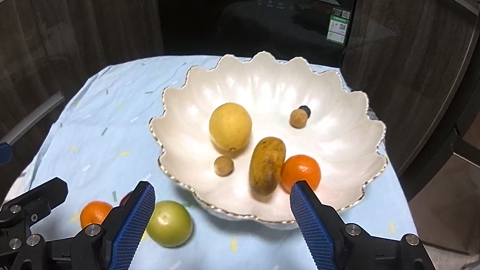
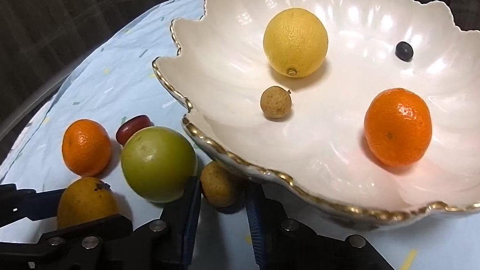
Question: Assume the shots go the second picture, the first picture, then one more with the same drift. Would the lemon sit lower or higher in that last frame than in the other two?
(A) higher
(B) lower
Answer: B

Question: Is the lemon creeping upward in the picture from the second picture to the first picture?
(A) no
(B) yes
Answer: A

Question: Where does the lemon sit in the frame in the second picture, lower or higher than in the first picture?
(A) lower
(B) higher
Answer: B

